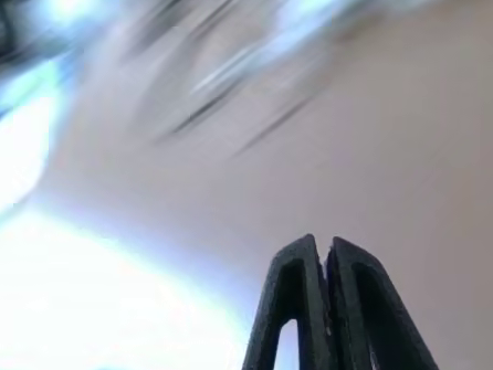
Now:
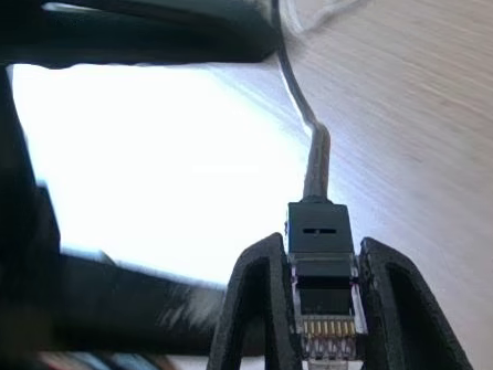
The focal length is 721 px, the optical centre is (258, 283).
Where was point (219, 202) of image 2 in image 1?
[198, 279]
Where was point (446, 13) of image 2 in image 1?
[354, 104]
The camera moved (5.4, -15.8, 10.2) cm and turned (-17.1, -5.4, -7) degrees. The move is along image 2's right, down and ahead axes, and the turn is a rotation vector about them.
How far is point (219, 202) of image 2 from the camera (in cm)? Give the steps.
Match in image 1: (198, 279)
Lens distortion: small
Without the rotation = (198, 279) rotated by (17.1, 5.4, 7) degrees = (280, 54)
Shift in y = 54 - 202 = -148 px
Pixels from centre = 54 - 283 = -229 px
Depth = (focal length * move down - pixels from centre * move ahead) / shift = (721 * (-15.8) - (-229) * 10.2) / (-148) = (-11391.8 - (-2335.8)) / (-148) = -9056 / (-148) = 61.2 cm
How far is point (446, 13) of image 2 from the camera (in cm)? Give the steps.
Match in image 1: (354, 104)
Lens distortion: small
Without the rotation = (354, 104) rotated by (17.1, 5.4, 7) degrees = (481, -137)
Shift in y = -137 - 13 = -150 px
Pixels from centre = -137 - 283 = -420 px
Depth = (focal length * move down - pixels from centre * move ahead) / shift = (721 * (-15.8) - (-420) * 10.2) / (-150) = (-11391.8 - (-4284)) / (-150) = -7107.8 / (-150) = 47.4 cm
